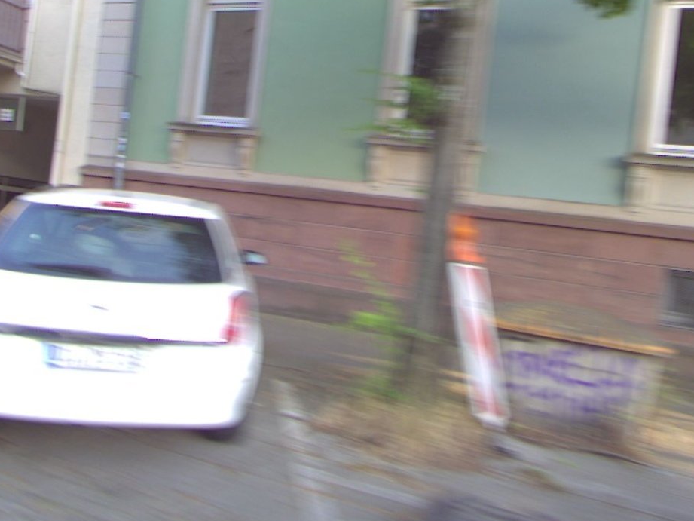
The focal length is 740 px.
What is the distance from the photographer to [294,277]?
1059 cm

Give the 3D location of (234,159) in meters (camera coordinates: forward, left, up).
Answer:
(11.16, 1.70, 1.47)

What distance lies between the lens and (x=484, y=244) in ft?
31.6

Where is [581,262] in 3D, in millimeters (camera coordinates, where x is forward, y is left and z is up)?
(9191, -2864, -14)

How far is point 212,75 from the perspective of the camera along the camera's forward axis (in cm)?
1210

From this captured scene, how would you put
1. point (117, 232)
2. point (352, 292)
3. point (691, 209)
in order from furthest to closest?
point (352, 292)
point (691, 209)
point (117, 232)

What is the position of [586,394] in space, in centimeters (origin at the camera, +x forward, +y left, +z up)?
(563, -178, -96)

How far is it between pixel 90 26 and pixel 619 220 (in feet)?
28.8

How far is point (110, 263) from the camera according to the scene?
434cm

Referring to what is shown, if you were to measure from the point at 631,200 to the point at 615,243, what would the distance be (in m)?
0.52

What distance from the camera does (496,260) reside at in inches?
377

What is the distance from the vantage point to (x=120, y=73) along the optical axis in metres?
11.9

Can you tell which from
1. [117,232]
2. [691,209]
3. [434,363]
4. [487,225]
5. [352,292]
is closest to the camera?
[117,232]

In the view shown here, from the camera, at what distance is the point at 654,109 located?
8969 millimetres

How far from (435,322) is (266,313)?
5541 millimetres

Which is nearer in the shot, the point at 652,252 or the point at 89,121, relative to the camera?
the point at 652,252

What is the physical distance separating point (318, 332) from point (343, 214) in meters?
1.75

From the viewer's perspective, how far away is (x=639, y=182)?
892 centimetres

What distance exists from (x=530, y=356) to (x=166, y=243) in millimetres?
2996

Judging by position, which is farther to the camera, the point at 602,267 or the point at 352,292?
the point at 352,292

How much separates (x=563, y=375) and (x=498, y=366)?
475 millimetres

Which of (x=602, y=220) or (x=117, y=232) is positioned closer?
(x=117, y=232)

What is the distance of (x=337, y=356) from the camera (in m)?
8.21
